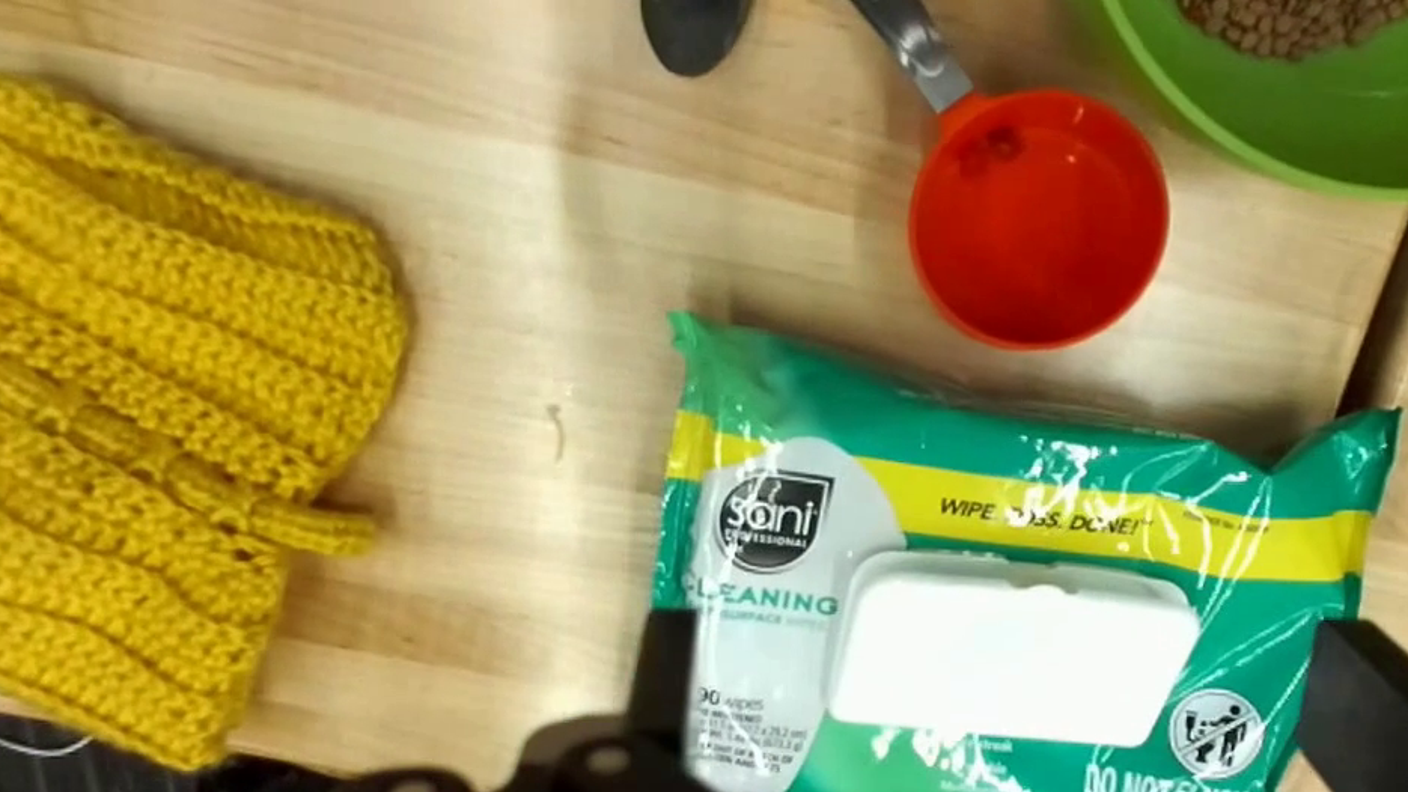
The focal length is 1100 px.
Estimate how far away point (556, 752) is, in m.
0.118
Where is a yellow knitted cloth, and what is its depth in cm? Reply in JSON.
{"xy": [145, 422], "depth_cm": 35.2}
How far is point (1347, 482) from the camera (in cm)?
35.3
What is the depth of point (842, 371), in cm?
34.0
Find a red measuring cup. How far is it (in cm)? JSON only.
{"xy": [1038, 217], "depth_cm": 34.6}
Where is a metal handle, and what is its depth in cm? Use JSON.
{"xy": [919, 54], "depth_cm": 31.3}
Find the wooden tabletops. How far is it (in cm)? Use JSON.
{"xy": [520, 243], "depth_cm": 35.4}
